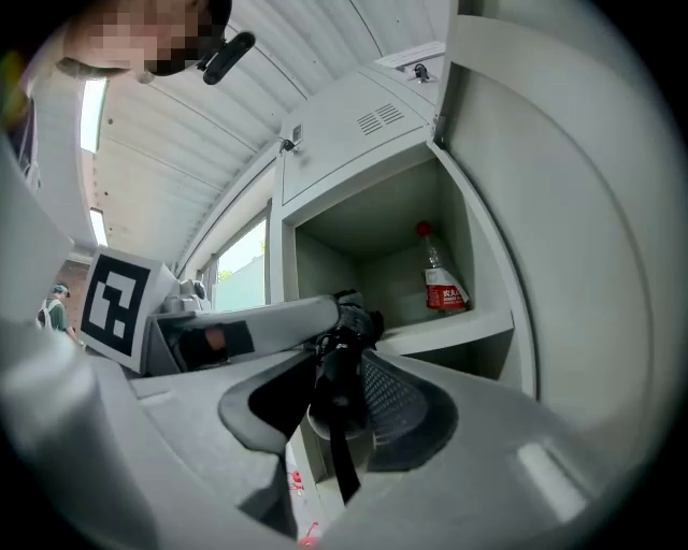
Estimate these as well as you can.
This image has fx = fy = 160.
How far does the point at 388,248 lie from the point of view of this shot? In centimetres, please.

approx. 51.4cm

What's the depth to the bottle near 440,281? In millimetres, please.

approx. 310mm

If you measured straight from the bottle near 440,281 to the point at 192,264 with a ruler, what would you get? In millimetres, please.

approx. 3693mm

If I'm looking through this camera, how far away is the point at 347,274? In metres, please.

approx. 0.486m

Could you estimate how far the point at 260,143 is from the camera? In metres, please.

approx. 1.253m

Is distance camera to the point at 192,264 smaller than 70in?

no

